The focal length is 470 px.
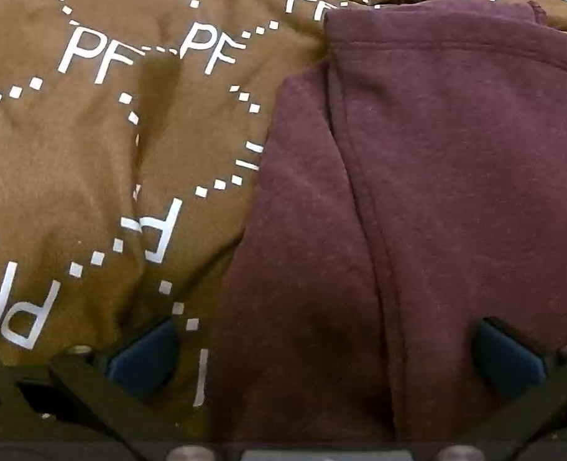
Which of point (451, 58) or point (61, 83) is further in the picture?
point (451, 58)

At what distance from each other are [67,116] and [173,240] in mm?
63

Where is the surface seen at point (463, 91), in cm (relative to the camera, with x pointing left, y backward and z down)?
(-7.9, -18.6, -6.1)

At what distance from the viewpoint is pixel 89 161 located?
6.16 inches

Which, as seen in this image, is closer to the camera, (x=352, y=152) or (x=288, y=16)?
(x=352, y=152)

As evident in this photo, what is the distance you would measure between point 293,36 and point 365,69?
63mm

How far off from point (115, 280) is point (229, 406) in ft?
0.186

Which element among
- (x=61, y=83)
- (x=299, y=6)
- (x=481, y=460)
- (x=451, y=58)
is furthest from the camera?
(x=299, y=6)

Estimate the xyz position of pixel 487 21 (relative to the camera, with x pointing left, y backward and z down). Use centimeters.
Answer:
(-9.8, -19.2, -10.2)

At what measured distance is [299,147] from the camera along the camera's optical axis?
18.2cm

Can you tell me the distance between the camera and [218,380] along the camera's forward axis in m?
0.140

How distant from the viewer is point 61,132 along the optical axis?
0.509ft

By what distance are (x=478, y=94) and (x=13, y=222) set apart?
19.4 centimetres

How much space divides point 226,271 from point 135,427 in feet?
0.294

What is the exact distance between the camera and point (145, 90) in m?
0.177

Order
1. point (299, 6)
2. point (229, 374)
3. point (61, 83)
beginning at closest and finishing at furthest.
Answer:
point (229, 374)
point (61, 83)
point (299, 6)

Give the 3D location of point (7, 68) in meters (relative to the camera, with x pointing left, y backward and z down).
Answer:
(0.111, -0.151, -0.062)

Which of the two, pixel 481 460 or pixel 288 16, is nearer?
pixel 481 460

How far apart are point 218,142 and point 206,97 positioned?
28 millimetres

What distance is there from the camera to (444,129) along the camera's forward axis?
0.594 feet

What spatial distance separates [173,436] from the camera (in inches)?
2.73

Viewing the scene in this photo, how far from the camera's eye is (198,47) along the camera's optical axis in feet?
0.715

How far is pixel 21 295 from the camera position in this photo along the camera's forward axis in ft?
0.439
